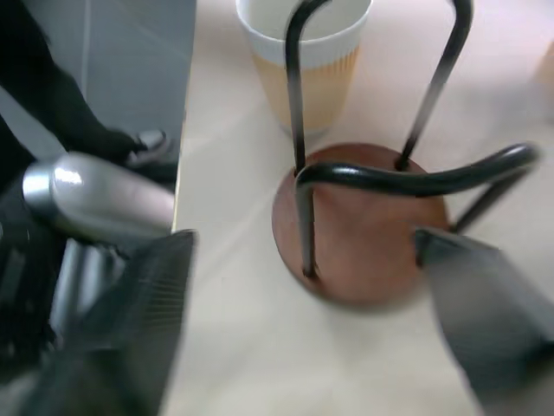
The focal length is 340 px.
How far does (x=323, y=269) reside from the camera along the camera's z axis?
0.195m

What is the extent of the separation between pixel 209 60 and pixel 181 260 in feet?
0.837

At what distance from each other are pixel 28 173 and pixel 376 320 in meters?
0.398

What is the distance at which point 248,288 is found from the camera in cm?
20.0

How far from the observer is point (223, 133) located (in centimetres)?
25.6

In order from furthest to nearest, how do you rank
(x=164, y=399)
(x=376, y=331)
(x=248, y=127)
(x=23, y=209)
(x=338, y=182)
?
(x=23, y=209)
(x=248, y=127)
(x=376, y=331)
(x=338, y=182)
(x=164, y=399)

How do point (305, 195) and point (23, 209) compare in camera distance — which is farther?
point (23, 209)

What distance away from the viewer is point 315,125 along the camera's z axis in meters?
0.240

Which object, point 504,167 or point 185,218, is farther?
point 185,218

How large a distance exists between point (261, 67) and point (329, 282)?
5.15 inches

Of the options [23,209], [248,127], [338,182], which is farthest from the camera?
[23,209]

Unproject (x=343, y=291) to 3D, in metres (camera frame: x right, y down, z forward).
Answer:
(0.039, 0.046, 0.188)

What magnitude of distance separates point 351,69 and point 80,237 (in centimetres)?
36.7

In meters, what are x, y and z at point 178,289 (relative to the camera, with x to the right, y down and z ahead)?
(-0.023, 0.020, 0.084)

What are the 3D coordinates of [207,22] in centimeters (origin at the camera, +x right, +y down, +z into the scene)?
(-6.2, -17.5, 32.0)

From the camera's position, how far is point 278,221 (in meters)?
0.212

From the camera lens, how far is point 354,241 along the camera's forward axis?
0.653 ft

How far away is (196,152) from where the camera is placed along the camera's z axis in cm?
25.1

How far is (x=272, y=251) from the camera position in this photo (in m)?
0.209

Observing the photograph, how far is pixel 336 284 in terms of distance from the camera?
7.49 inches

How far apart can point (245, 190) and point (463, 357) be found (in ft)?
0.568

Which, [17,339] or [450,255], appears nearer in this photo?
[450,255]

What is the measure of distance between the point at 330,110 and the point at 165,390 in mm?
198
